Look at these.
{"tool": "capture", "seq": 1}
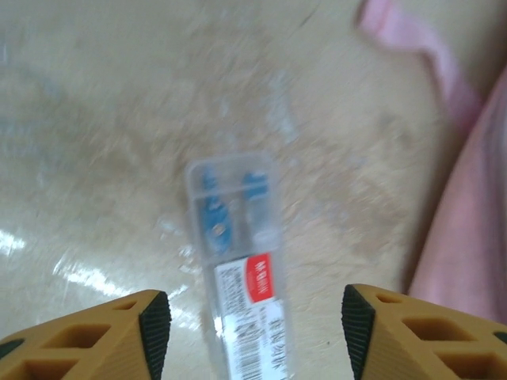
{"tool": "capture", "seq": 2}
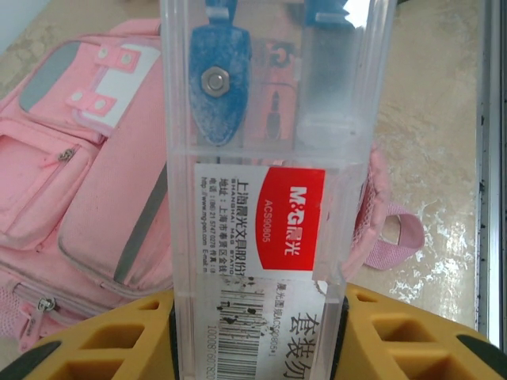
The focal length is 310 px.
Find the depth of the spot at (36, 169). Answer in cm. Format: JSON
{"estimate_cm": 27.3}
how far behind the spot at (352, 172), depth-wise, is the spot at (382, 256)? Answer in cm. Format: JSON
{"estimate_cm": 21.1}
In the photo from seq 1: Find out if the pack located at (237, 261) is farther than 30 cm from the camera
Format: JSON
{"estimate": false}
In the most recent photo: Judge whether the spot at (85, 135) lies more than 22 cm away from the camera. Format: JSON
{"estimate": true}
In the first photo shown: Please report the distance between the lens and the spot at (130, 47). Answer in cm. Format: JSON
{"estimate_cm": 12.9}
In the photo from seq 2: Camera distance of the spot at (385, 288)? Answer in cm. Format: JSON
{"estimate_cm": 26.6}
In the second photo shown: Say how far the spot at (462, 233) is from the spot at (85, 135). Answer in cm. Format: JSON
{"estimate_cm": 35.5}
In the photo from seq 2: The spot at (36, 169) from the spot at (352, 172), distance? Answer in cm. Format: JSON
{"estimate_cm": 29.6}
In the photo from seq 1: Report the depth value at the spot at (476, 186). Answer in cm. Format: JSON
{"estimate_cm": 19.6}
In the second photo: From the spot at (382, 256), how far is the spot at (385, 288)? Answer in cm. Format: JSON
{"estimate_cm": 2.8}
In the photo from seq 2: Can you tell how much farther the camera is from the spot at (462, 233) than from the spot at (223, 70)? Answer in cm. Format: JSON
{"estimate_cm": 21.6}
